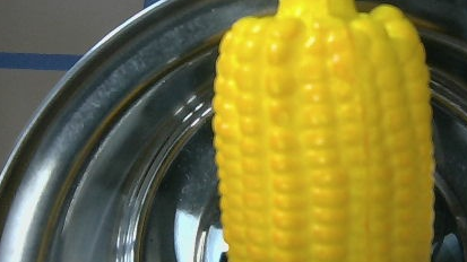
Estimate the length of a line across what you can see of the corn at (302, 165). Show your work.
Actual size ~ 5.5 cm
Edge pixels: (218, 168), (432, 161)
Size in pixels = sqrt((432 - 218)**2 + (168 - 161)**2) = 214 px
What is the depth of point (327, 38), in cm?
12.3
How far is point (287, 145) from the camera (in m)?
0.123
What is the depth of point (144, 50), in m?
0.186
